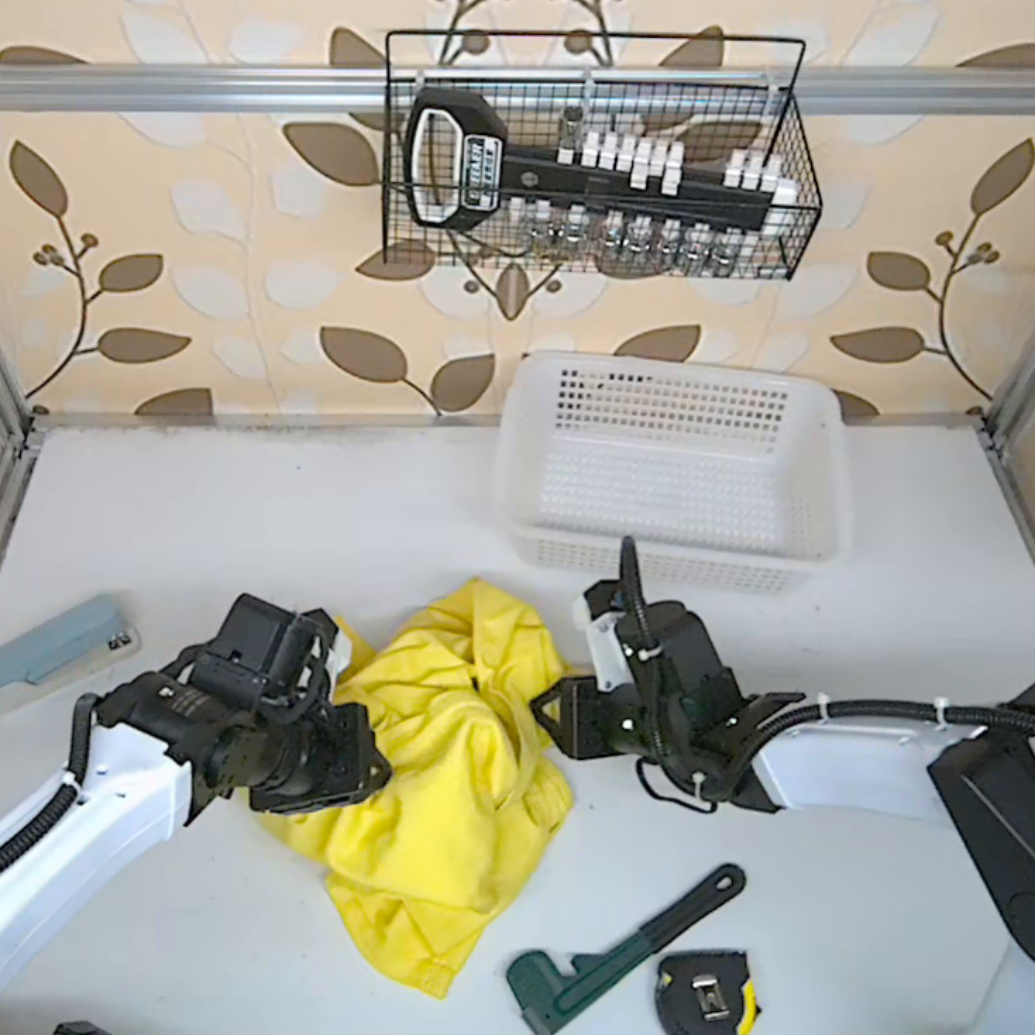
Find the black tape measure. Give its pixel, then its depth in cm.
(691, 984), 80.3 cm
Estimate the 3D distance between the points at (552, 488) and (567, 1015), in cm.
55.3
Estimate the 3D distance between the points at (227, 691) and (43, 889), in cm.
18.7
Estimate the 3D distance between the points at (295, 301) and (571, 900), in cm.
67.7
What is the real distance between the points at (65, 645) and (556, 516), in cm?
52.2
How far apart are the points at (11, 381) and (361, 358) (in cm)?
41.5
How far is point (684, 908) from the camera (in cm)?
85.6
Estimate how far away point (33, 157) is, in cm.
100.8
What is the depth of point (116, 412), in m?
1.260
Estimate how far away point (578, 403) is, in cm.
118.2
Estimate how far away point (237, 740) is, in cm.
60.8
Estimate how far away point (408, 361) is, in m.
1.202
